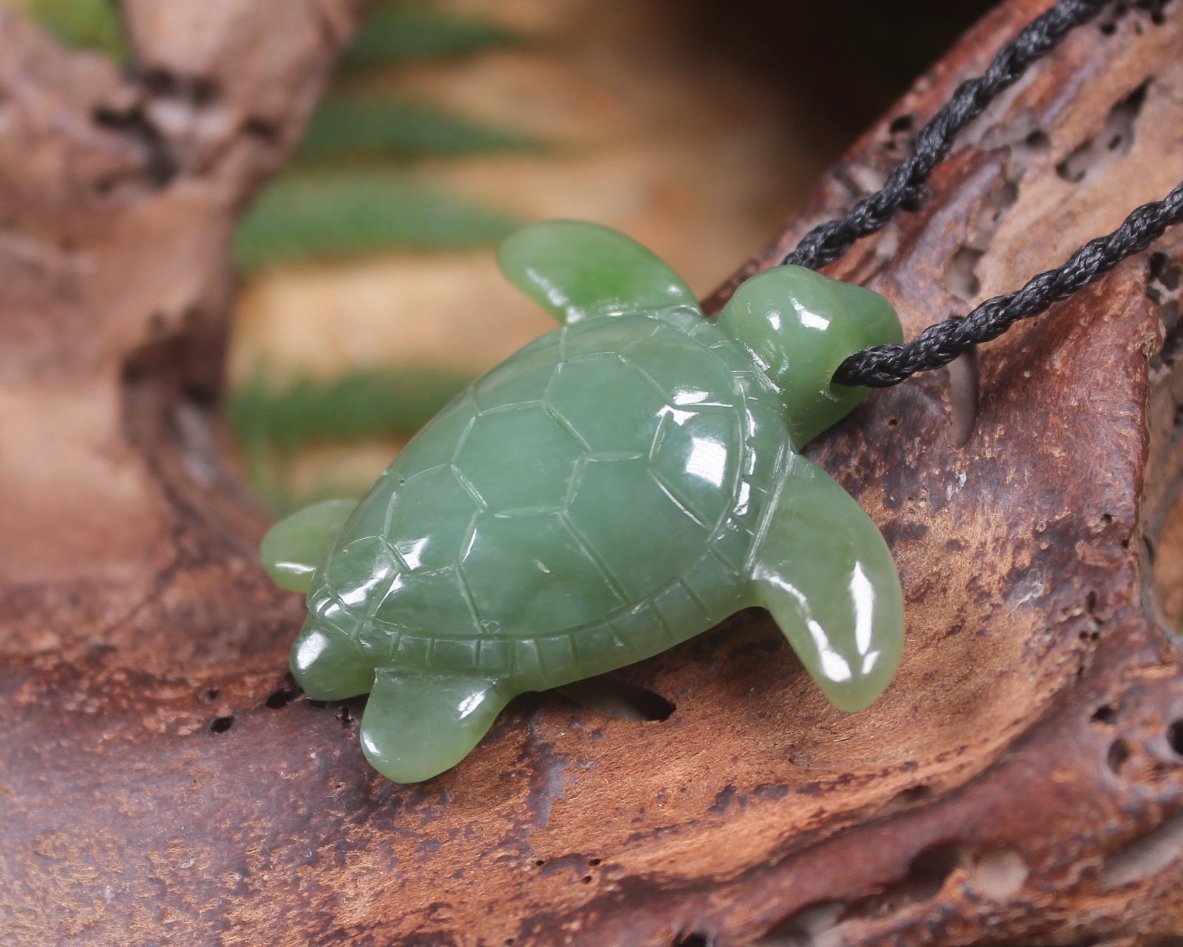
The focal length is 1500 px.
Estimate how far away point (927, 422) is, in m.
0.08
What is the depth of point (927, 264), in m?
0.09
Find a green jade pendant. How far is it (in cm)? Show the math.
Pixel: (599, 504)
Opposite edges: (291, 665), (901, 334)
Span in pixels = √((901 - 291)² + (665 - 334)²) = 694 px
True span ≈ 3.7 cm
Distance from the camera = focal length × true span / span in pixels = 1500 × 3.7 / 694 = 8.0 cm
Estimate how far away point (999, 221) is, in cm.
8.8
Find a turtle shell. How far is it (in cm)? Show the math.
Pixel: (564, 508)
Opposite edges: (352, 632), (770, 391)
Span in pixels = √((770 - 352)² + (632 - 391)²) = 482 px
True span ≈ 2.5 cm
Distance from the camera = focal length × true span / span in pixels = 1500 × 2.5 / 482 = 7.8 cm
